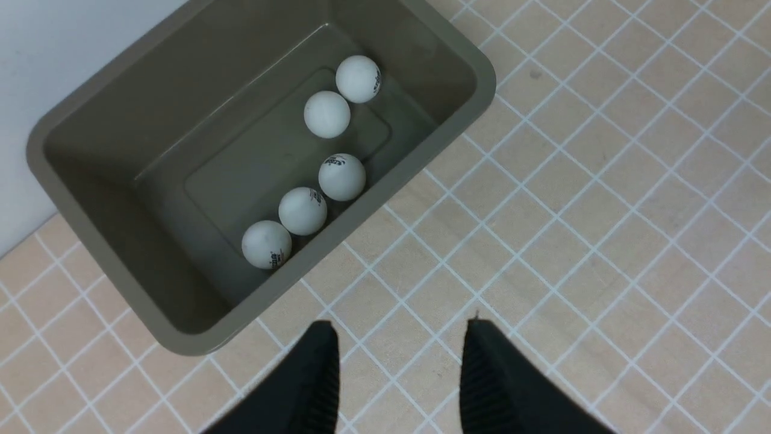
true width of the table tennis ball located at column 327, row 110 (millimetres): 39
